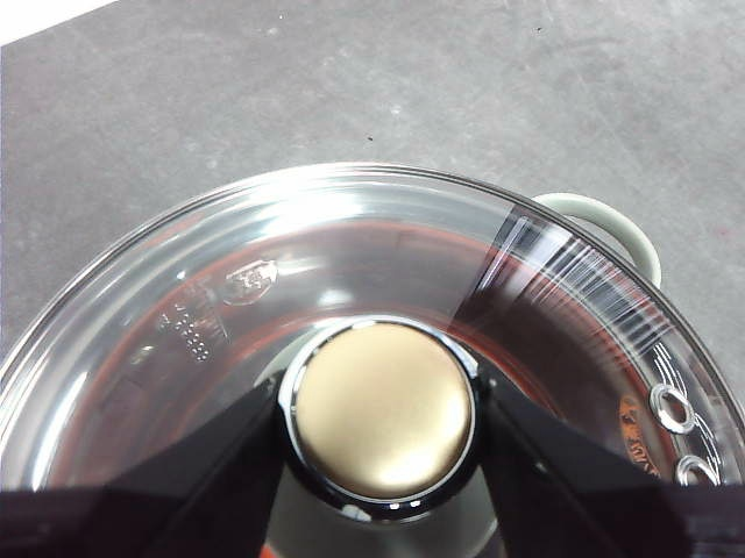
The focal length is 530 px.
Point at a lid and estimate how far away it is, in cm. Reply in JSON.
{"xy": [207, 301], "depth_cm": 21.0}
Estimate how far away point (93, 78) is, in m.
0.46
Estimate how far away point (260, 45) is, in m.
0.49
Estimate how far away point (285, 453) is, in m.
0.10
